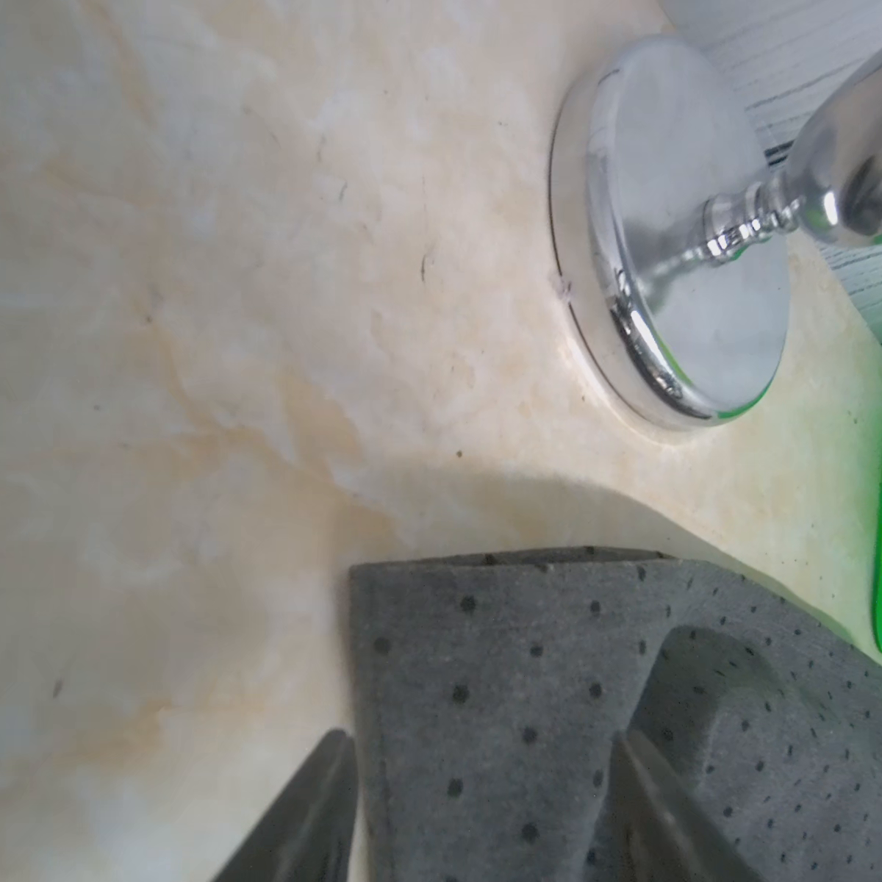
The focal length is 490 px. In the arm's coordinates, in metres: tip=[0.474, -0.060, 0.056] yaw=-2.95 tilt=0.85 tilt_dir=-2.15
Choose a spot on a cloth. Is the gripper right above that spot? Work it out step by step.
Cloth: pixel (523, 653)
Where the gripper would land: (387, 694)
Offset right in the picture ≈ 0.040 m
Offset up in the picture ≈ 0.005 m
Picture right, in the arm's axes = (cos(yaw), sin(yaw)) = (cos(-2.95), sin(-2.95)) = (-0.982, -0.190)
Picture up, in the arm's axes = (-sin(yaw), cos(yaw)) = (0.190, -0.982)
Move = offset right × picture right + offset up × picture up = 0.040 × (-0.982, -0.190) + 0.005 × (0.190, -0.982) = (-0.038, -0.013) m
Target = tip + move = (0.474, -0.060) + (-0.038, -0.013) = (0.436, -0.073) m
Distance to move = √((-0.038)² + (-0.013)²) = 0.040 m
Lined up (within 0.02 m)? 0.040 ≥ 0.02, so no
